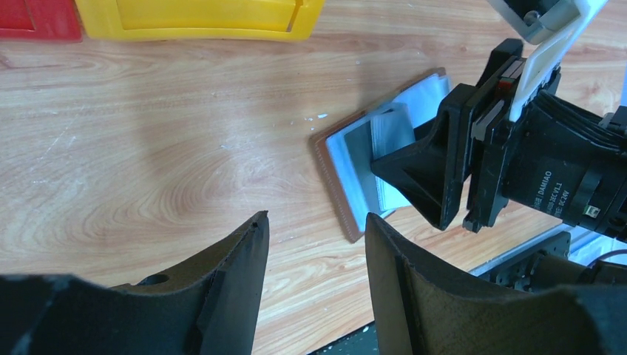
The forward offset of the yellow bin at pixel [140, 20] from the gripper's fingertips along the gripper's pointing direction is 73 millimeters.
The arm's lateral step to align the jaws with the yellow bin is 84 millimeters left.
